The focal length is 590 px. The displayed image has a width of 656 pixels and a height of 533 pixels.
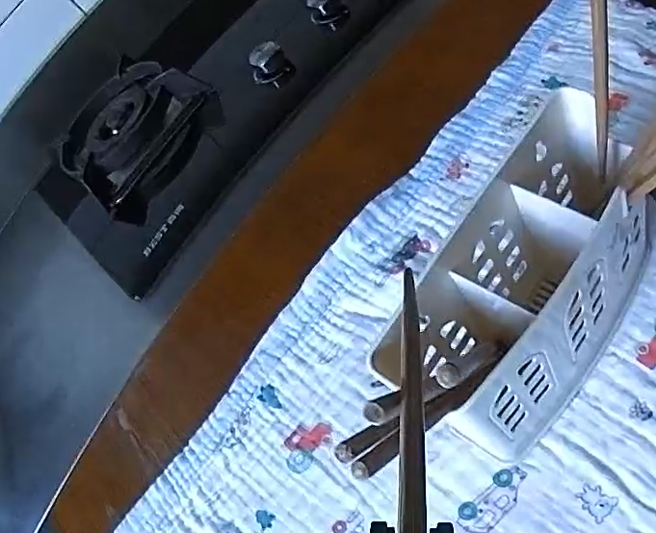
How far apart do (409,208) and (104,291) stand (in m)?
0.390

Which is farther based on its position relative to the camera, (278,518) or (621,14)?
(621,14)

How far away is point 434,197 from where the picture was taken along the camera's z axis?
49.4 centimetres

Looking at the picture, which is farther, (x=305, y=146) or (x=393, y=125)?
(x=305, y=146)

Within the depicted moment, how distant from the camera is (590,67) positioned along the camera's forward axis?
0.490 metres

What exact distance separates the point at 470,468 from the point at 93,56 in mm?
877

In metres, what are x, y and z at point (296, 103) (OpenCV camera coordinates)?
(-0.040, -0.191, 0.675)

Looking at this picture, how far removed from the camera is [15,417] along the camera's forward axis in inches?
26.58

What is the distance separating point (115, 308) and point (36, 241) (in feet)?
0.911

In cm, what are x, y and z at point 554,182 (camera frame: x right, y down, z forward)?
(13.8, -5.7, 35.1)

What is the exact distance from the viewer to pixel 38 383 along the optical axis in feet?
2.219

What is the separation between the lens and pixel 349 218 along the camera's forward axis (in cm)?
53.3

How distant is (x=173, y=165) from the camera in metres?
0.726

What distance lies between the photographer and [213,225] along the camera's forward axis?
639 millimetres

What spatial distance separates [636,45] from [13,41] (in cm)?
87.2

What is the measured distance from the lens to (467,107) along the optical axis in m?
0.531

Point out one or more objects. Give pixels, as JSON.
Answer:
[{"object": "dark chopstick", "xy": [409, 443]}, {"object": "white caddy", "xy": [587, 293]}]

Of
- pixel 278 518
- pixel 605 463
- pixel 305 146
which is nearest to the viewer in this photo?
pixel 605 463
